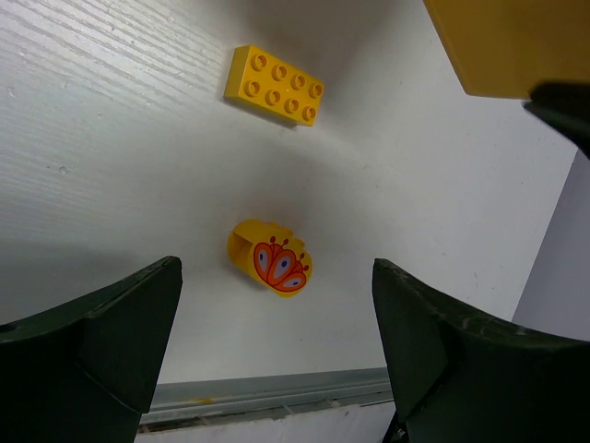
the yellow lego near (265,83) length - 66 millimetres
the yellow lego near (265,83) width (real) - 32 millimetres
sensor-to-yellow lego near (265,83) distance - 227 millimetres
